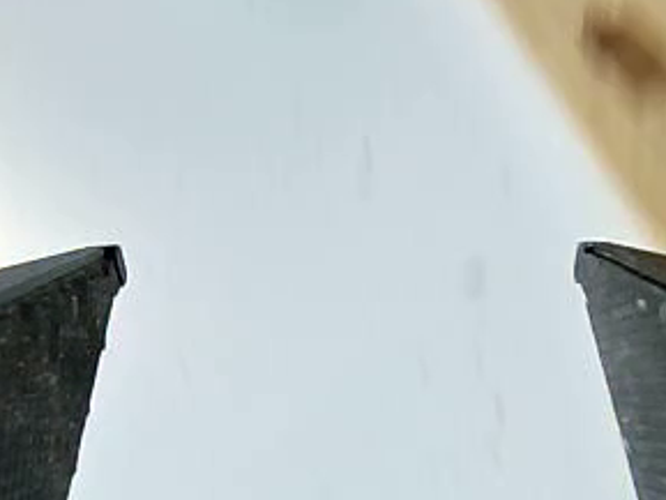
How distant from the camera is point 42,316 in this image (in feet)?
0.26

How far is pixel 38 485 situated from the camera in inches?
3.02

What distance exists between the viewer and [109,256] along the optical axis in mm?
99

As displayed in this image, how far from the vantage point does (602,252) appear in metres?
0.09

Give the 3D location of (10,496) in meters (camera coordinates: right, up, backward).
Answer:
(-0.032, -0.025, -0.071)

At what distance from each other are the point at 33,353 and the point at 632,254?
7.2cm

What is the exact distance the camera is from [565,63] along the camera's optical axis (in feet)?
0.50

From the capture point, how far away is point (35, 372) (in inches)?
3.02

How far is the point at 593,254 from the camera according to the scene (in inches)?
3.63

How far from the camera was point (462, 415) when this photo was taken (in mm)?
137

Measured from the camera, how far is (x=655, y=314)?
0.254 ft

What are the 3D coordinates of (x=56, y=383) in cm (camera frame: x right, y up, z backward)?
(-3.2, -1.6, -8.2)

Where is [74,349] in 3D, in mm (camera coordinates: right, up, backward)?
(-32, -12, -87)
